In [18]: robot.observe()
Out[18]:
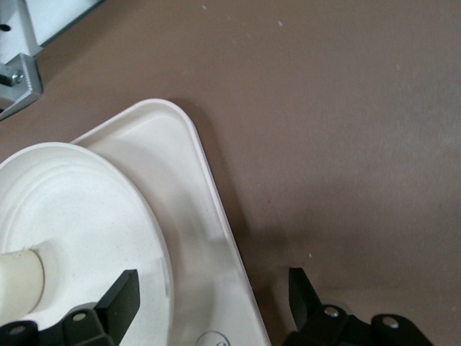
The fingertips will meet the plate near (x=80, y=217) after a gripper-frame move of 11 centimetres left, 2 centimetres up and 5 centimetres forward.
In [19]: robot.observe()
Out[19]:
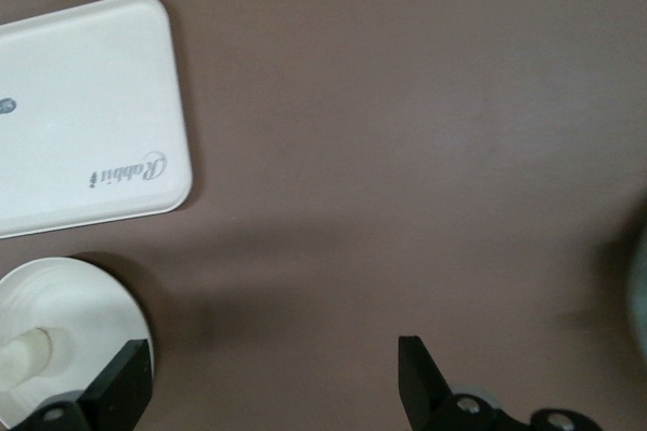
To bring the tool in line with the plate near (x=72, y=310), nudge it left.
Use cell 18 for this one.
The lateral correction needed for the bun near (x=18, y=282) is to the left.
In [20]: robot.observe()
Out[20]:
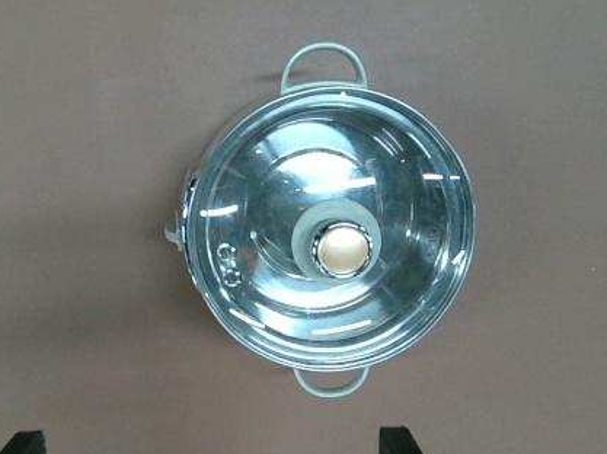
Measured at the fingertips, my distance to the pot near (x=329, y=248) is 27 centimetres.
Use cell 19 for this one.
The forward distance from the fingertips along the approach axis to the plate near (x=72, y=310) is 26 centimetres.
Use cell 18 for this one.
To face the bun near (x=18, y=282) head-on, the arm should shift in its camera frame down.
